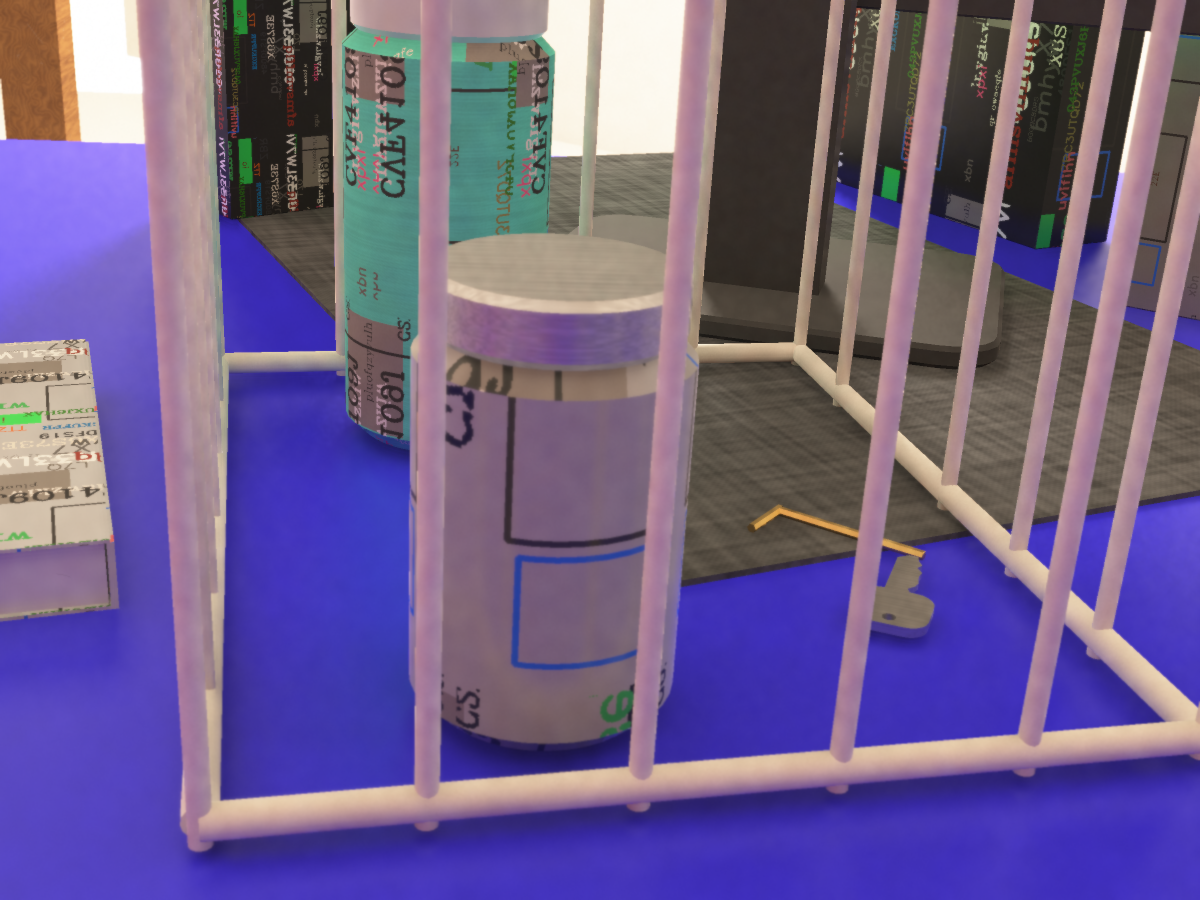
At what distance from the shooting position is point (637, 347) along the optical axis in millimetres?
310

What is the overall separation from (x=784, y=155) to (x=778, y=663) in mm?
328

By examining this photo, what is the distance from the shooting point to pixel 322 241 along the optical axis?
75.8 centimetres

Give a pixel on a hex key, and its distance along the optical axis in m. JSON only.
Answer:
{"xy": [830, 528], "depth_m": 0.464}

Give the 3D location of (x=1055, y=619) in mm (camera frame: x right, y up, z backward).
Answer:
(101, -38, -330)

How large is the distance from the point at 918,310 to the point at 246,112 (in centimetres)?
36.3

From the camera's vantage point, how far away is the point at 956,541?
46.9cm

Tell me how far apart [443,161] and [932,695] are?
20.0 centimetres

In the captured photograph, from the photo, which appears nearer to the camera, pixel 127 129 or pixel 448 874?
pixel 448 874

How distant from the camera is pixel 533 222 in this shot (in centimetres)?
48.9

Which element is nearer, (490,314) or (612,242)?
(490,314)

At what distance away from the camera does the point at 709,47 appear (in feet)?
0.869

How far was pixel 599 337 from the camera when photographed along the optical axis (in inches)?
11.99

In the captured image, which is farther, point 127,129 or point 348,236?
point 127,129

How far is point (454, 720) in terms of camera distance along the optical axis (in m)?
0.342

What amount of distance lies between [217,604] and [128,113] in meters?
4.640

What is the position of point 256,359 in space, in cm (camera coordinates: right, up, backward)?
(-13.0, 3.4, -56.3)

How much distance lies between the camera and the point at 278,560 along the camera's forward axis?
1.416ft
